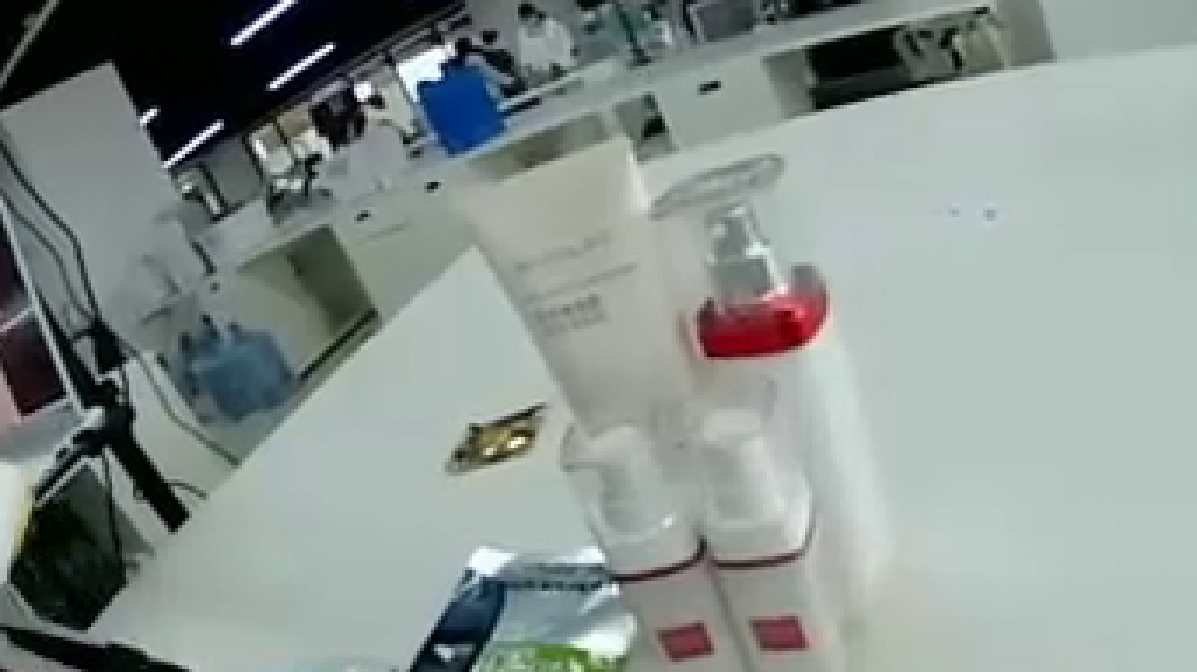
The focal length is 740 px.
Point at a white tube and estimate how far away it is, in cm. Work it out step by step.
Location: (565, 232)
Edges: (523, 315), (662, 269)
Size in the image = √((662 - 523)² + (315 - 269)²) = 146 px
Actual size ≈ 4.6 cm
Depth = focal length × actual size / size in the image = 740 × 4.6 / 146 = 23.3 cm
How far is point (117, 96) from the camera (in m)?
3.766
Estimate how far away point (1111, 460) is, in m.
0.239
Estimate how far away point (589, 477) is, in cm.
19.9
